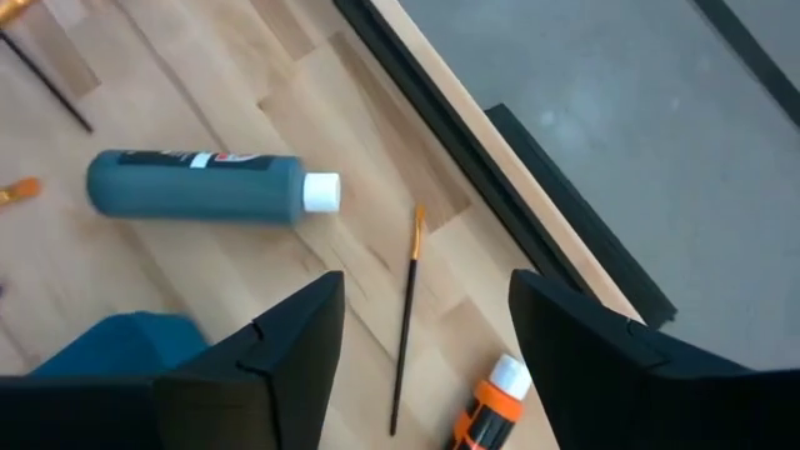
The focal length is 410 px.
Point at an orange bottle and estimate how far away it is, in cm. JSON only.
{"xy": [490, 403], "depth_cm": 27.5}
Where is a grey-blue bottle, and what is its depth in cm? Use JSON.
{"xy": [201, 188], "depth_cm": 27.0}
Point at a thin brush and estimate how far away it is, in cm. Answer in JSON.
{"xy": [404, 326], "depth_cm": 30.6}
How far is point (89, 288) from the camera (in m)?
0.307
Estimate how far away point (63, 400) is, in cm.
3.3
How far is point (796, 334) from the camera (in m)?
1.171
